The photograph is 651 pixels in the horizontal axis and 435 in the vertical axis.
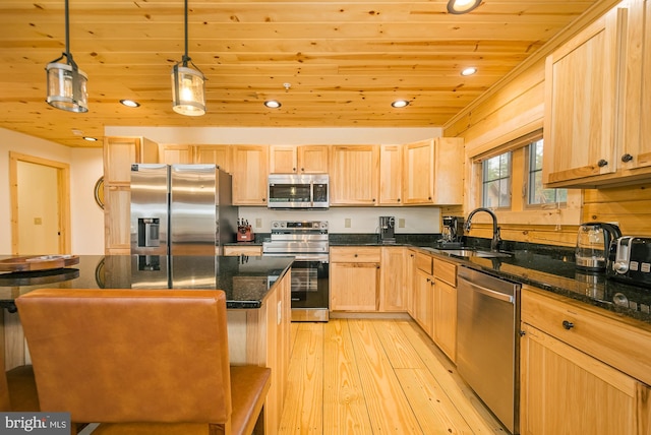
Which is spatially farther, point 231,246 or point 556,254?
point 231,246

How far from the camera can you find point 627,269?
1172 mm

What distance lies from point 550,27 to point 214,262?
2624mm

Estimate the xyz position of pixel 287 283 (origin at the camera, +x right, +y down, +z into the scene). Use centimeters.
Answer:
(-26, 45, 183)

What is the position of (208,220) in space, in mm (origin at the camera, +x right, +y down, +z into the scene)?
(-1281, 28, 2916)

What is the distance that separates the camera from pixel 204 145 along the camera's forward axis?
3.40 m

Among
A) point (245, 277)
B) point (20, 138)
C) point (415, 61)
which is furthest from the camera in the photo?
point (20, 138)

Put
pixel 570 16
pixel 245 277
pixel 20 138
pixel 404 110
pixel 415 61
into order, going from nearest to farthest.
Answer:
1. pixel 245 277
2. pixel 570 16
3. pixel 415 61
4. pixel 404 110
5. pixel 20 138

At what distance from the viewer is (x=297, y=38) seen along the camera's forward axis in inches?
73.2

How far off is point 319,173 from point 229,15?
192cm

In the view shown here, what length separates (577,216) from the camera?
1701 mm

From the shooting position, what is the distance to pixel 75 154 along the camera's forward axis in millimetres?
4785

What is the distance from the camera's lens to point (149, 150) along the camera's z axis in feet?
10.6

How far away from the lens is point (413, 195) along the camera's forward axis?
329 centimetres

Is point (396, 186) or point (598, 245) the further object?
point (396, 186)

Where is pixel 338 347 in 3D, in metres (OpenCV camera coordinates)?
(0.12, 1.22, 2.51)

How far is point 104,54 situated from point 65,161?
153 inches

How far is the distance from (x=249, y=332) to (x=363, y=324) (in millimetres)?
2170

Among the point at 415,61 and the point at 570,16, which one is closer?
the point at 570,16

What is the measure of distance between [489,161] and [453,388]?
2.22m

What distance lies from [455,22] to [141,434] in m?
2.49

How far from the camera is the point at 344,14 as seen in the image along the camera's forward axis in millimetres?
1646

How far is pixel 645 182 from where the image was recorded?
1.35 meters
